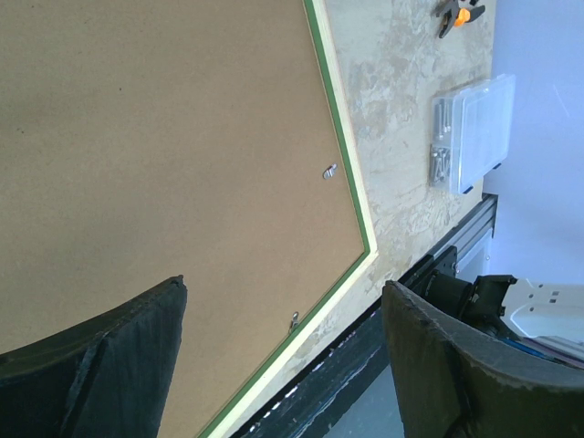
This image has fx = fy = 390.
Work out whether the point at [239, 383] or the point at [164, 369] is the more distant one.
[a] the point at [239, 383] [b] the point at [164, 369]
a
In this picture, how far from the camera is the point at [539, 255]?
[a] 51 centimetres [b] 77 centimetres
b
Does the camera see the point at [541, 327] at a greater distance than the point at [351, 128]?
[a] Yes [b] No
a
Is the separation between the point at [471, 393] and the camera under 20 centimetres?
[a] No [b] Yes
b
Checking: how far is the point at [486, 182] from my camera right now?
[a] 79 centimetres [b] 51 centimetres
a
